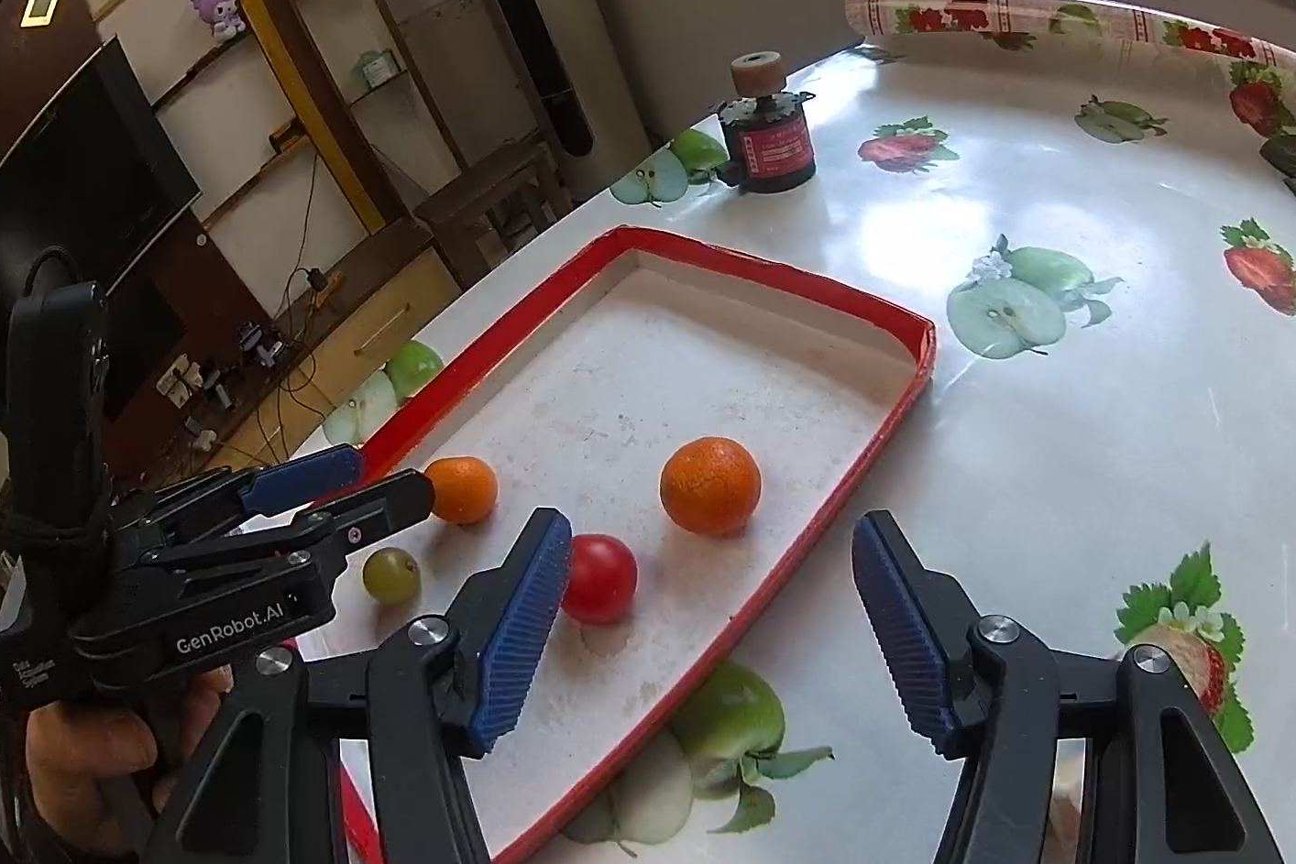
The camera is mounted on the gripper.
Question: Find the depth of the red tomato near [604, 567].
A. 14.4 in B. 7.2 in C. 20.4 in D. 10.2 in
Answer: B.

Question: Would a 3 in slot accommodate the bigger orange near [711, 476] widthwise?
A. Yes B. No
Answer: A.

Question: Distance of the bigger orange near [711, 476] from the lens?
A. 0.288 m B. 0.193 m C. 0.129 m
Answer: B.

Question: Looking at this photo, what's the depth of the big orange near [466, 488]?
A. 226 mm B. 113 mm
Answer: A.

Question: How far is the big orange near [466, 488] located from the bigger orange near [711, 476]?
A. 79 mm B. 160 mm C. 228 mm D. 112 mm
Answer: D.

